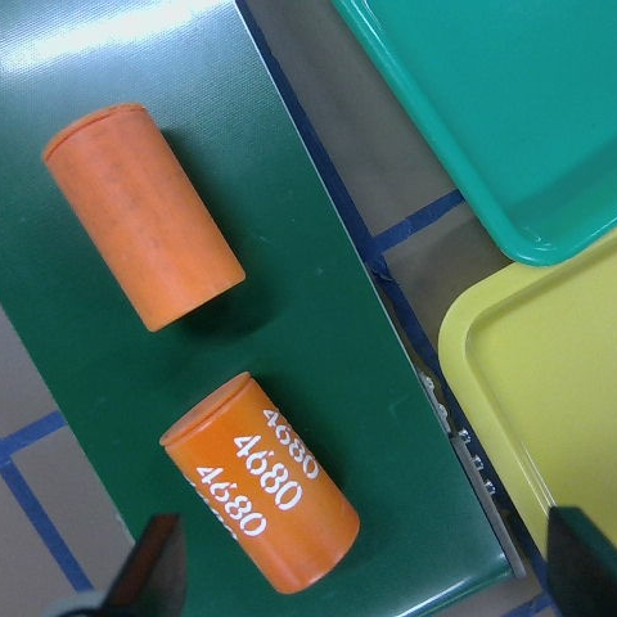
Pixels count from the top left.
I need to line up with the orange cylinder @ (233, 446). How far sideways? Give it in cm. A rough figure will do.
4 cm left
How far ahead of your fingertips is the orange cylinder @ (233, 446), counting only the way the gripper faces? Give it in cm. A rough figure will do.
7 cm
